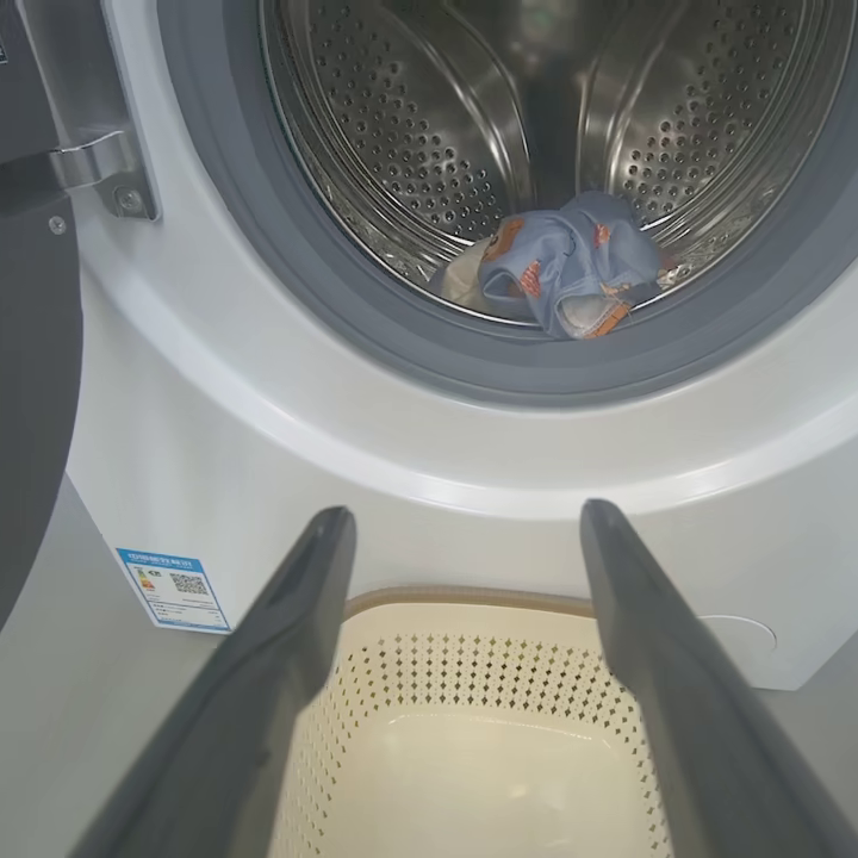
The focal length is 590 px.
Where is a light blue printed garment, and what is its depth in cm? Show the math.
Pixel: (571, 257)
Opposite edges: (484, 299), (654, 243)
Apparent size = √((654 − 484)² + (299 − 243)²) = 179 px
Real size ≈ 11.3 cm
Distance = focal length × real size / apparent size = 590 × 11.3 / 179 = 37.2 cm
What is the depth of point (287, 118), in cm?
28.0
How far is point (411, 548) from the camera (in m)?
0.397
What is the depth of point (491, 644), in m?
0.440
